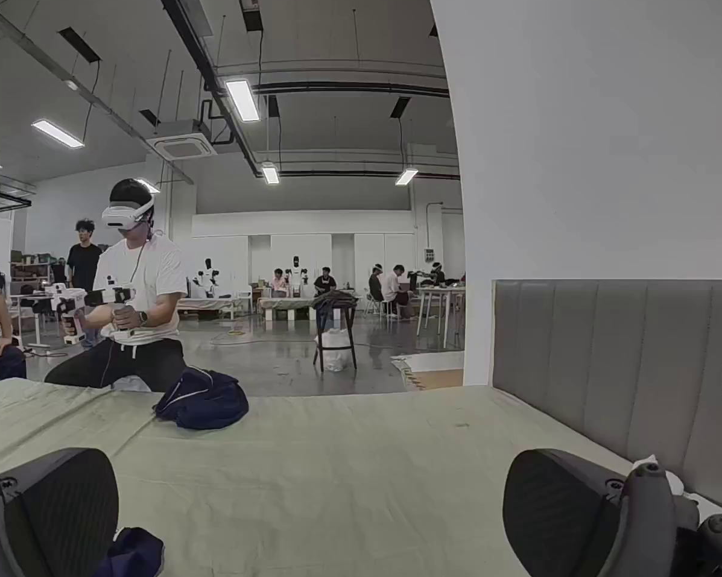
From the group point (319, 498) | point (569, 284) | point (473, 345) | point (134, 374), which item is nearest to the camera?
point (319, 498)

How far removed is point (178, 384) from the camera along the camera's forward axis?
843 millimetres

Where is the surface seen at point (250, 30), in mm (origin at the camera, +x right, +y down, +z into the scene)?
(-1710, -4413, 4541)

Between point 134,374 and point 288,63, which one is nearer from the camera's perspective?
point 134,374

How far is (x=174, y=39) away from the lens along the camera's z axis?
4273 millimetres

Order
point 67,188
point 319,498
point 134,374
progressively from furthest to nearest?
1. point 67,188
2. point 134,374
3. point 319,498

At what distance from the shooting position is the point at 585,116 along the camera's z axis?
783mm

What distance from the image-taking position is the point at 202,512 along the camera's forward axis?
0.439 m

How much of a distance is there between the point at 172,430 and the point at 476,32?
1.949m

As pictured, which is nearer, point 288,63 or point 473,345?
point 473,345

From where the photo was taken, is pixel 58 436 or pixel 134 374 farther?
pixel 134 374

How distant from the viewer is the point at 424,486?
564 mm

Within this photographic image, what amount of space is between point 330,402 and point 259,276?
6752 millimetres

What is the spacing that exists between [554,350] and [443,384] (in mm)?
1937

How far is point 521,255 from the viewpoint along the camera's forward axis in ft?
3.938

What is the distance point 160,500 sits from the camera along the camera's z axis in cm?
44.5

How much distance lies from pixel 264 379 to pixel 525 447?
2.651 meters

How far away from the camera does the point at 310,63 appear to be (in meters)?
5.391

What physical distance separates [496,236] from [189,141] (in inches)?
210.78

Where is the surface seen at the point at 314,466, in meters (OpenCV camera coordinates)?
(-0.086, 0.365, 0.636)

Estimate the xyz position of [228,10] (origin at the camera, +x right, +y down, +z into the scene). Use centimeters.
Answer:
(-191.9, -448.9, 402.0)

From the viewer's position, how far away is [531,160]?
42.71 inches

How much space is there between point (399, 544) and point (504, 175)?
1297 millimetres
